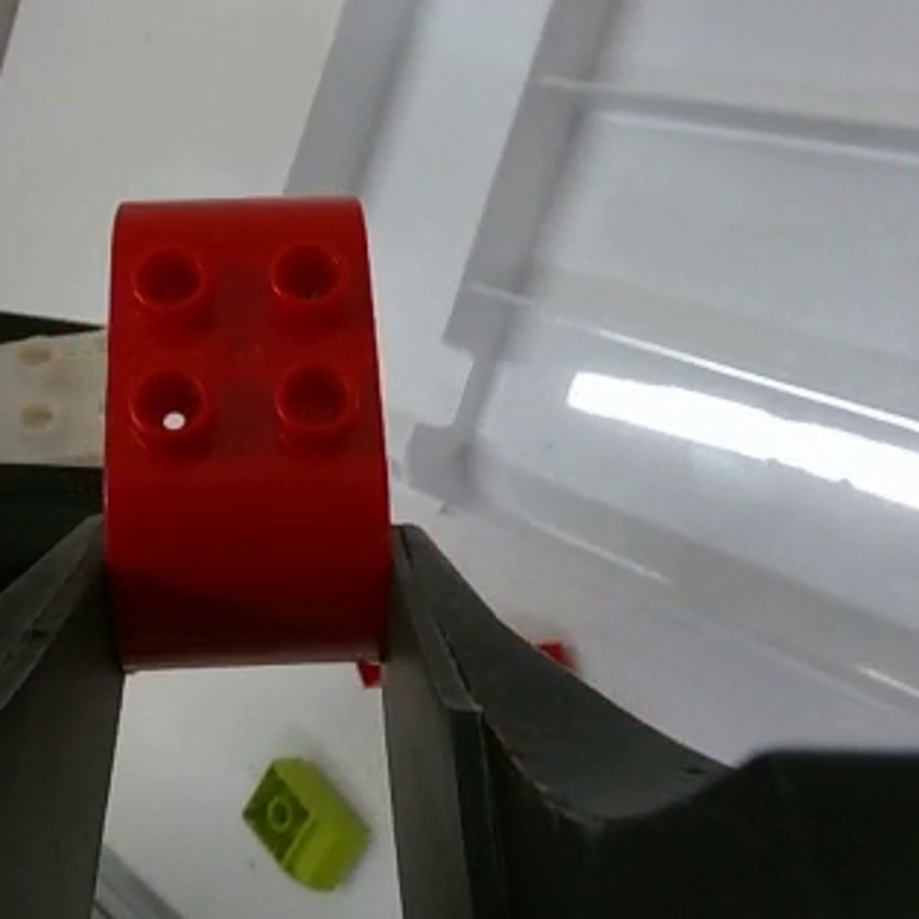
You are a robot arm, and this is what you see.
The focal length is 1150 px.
To fit around the red square plastic brick at [246, 415], the fingers should spread 0.031 metres.
In real life, the red square plastic brick at [246, 415] is about 0.057 metres long.
In reality, the lime green brick at [310, 830] is 0.050 metres wide.
